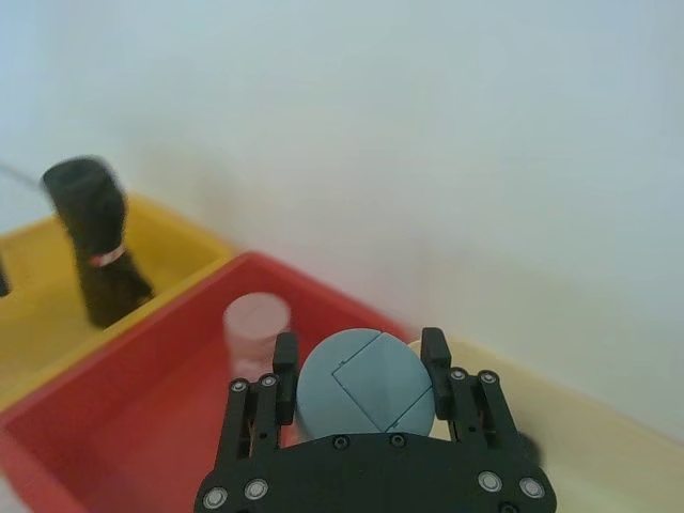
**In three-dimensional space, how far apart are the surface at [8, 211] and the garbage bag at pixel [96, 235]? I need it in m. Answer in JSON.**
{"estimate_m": 0.287}

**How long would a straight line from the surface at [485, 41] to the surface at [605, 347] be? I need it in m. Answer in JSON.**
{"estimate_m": 0.225}

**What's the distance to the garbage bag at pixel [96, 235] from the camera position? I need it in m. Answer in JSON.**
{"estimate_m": 0.324}

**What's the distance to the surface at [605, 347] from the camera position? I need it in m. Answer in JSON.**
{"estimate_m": 0.298}

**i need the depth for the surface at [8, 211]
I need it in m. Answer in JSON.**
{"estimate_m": 0.507}

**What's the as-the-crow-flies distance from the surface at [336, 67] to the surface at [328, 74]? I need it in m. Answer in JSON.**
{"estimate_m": 0.008}

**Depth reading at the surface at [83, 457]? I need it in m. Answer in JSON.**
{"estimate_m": 0.303}

